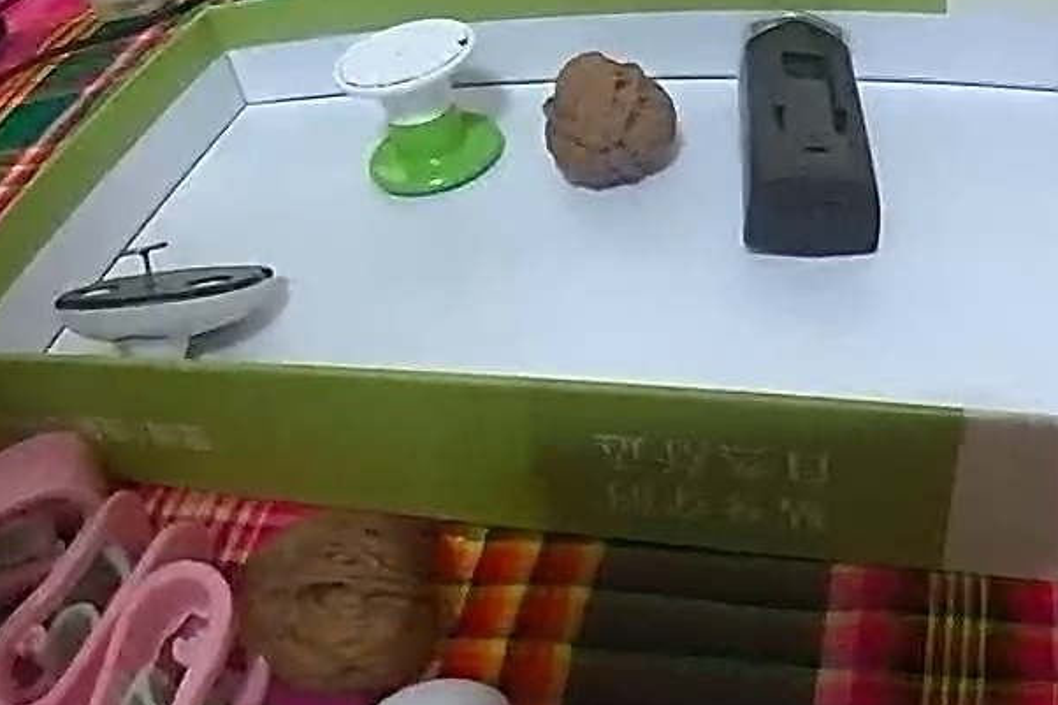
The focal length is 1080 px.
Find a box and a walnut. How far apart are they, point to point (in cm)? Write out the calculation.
Box: pixel (703, 489), depth ≈ 15.4 cm
Walnut: pixel (612, 123), depth ≈ 21.7 cm
Offset across the image ≈ 7.5 cm
Depth offset = 21.7 − 15.4 = 6.3 cm
Distance = √(offset across the image² + depth offset²) = √(7.5² + 6.3²) = 9.8 cm
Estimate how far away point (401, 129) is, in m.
0.243
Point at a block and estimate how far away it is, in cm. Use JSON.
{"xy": [805, 141], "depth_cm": 19.8}
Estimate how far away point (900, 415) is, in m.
0.131
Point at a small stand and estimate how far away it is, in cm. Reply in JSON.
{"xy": [415, 111], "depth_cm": 23.6}
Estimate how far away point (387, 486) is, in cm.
17.8
